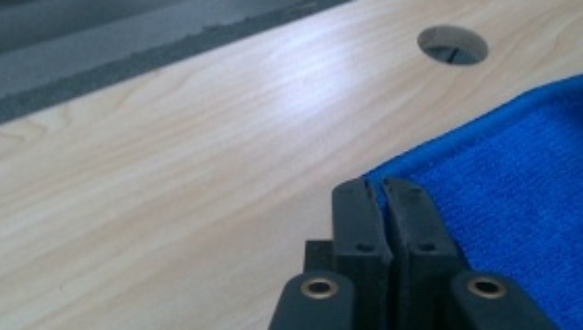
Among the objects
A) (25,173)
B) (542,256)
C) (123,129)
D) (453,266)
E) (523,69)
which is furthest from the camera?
(523,69)

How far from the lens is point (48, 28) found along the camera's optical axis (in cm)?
140.6

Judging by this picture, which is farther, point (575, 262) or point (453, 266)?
point (575, 262)

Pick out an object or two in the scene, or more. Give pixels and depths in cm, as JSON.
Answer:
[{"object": "towel", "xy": [565, 223], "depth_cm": 12.7}]

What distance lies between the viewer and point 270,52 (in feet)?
1.00

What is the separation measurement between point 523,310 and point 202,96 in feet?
0.79

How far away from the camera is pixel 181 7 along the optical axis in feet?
4.85

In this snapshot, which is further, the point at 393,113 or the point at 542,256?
the point at 393,113

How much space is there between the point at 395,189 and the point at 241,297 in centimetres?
11.1

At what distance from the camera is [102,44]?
1.35 metres

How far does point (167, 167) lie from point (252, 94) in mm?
71

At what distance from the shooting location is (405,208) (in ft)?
0.29

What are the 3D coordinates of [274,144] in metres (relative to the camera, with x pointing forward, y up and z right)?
(0.246, 0.011, -0.008)

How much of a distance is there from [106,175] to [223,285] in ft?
0.29

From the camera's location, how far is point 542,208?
0.12 m

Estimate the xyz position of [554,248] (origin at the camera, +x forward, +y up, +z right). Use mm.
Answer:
(125, -24, 78)

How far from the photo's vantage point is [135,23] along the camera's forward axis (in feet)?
4.66

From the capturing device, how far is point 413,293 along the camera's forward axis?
74mm
